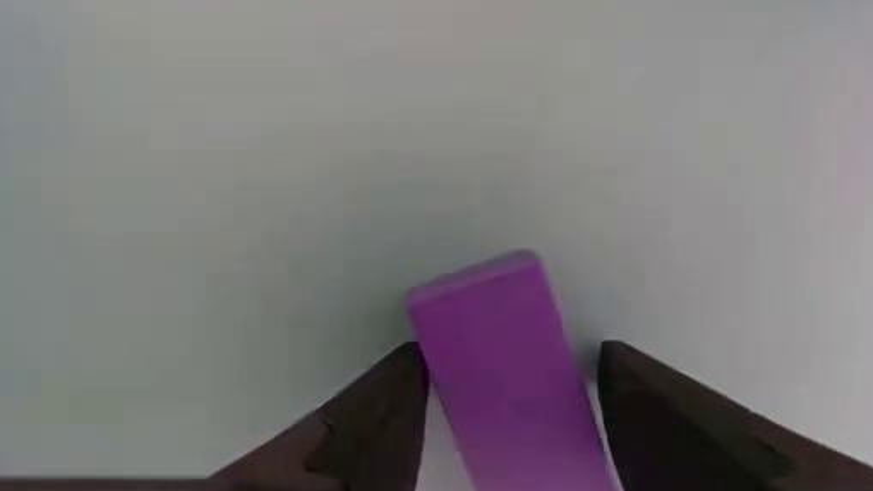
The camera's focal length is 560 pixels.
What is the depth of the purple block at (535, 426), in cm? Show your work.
Physical size ≈ 2.3 cm
Edge pixels: (462, 452), (590, 408)
Apparent size = √((590 − 462)² + (452 − 408)²) = 135 px
Depth = focal length × physical size ÷ apparent size = 560 × 2.3 ÷ 135 = 9.5 cm
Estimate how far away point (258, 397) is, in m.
0.097
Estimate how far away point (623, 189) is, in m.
0.096
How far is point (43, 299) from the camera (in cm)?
9.1
